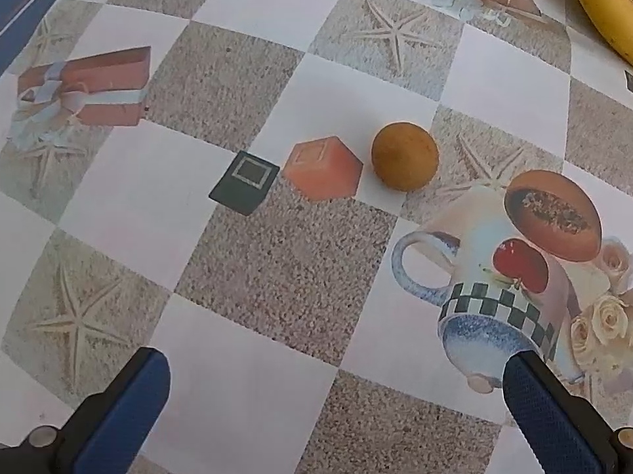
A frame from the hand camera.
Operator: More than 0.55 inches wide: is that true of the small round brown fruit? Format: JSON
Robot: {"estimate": true}
